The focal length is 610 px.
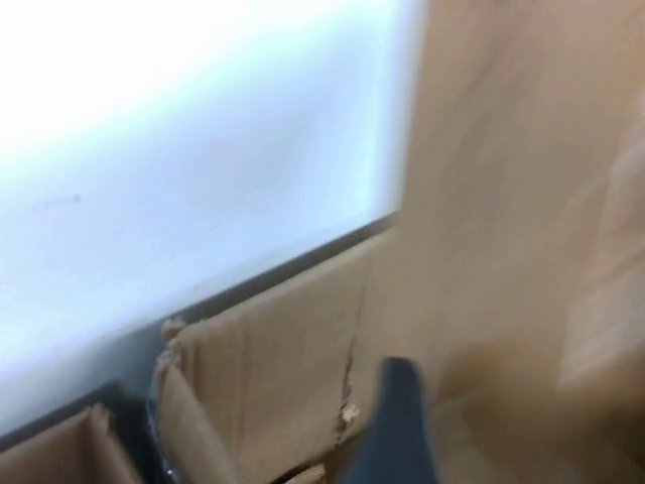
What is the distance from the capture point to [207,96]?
0.18 m

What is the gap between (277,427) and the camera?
0.906 ft

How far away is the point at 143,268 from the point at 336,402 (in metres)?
0.13

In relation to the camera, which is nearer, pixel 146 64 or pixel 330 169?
pixel 146 64

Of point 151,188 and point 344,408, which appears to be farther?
point 344,408

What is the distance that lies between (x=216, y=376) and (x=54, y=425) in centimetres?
5.9

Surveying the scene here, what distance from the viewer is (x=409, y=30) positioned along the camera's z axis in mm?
211

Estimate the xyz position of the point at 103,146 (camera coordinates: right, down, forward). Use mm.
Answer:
(-58, -28, 166)

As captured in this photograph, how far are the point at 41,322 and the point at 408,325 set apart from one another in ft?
0.55

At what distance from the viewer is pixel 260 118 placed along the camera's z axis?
19.3 centimetres

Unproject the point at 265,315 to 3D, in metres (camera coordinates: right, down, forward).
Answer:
(-0.020, 0.025, 0.232)

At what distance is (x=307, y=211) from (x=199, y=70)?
3.08 inches

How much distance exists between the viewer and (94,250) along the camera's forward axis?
18.5 centimetres

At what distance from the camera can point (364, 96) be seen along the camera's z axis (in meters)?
0.21

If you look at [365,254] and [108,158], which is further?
[365,254]

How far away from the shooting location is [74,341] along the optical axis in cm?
20.3

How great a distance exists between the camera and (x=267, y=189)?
0.21 meters
